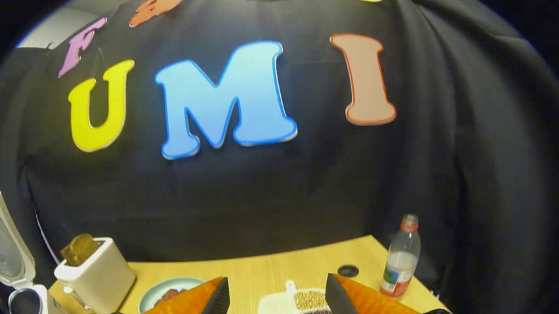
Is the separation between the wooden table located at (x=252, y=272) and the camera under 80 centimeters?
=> yes
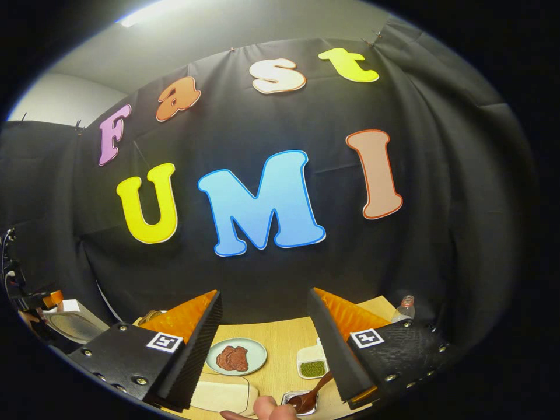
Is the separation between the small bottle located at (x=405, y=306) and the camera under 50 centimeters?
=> yes
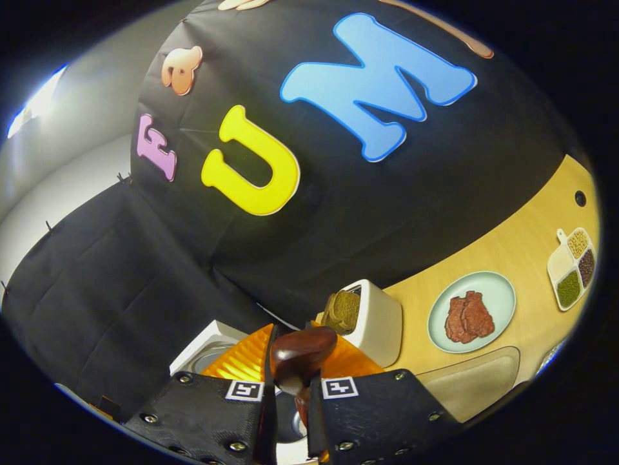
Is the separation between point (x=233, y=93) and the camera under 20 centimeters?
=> no
